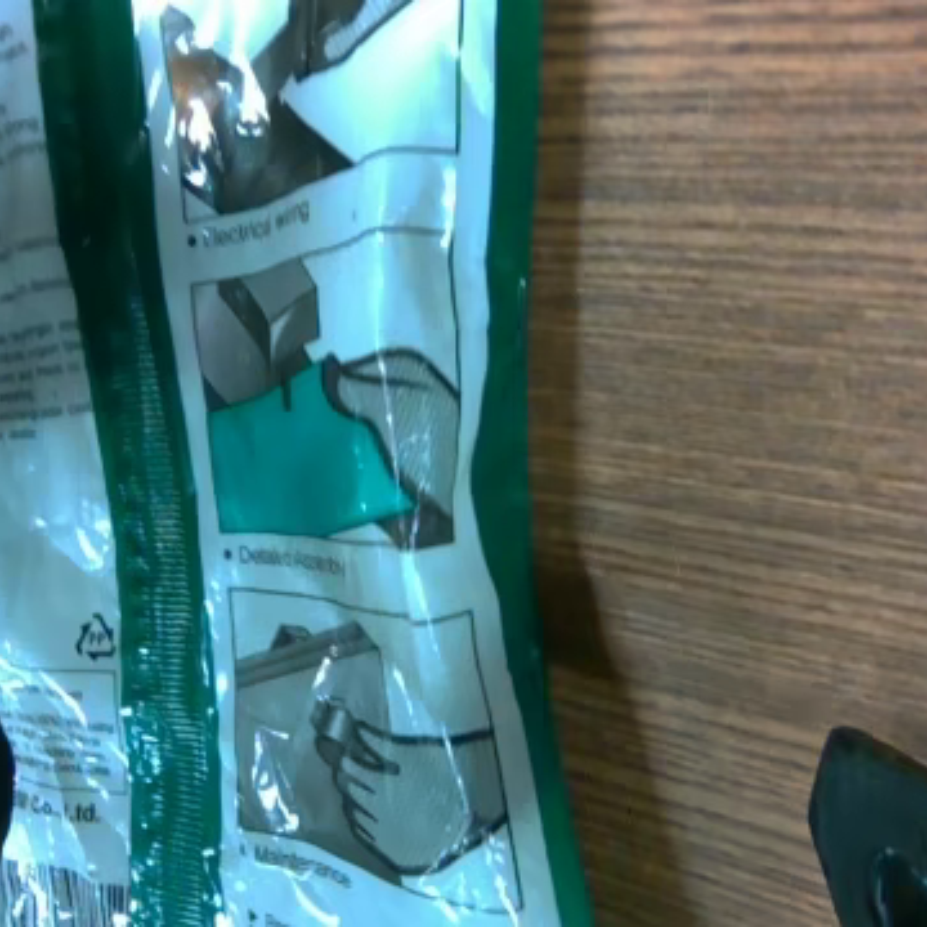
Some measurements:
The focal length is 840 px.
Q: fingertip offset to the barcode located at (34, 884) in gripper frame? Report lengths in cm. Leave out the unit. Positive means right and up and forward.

(-7, -7, +4)

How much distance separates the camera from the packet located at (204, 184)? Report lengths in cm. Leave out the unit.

12

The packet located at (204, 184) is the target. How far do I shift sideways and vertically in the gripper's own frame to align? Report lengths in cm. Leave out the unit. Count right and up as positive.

(-3, +6)

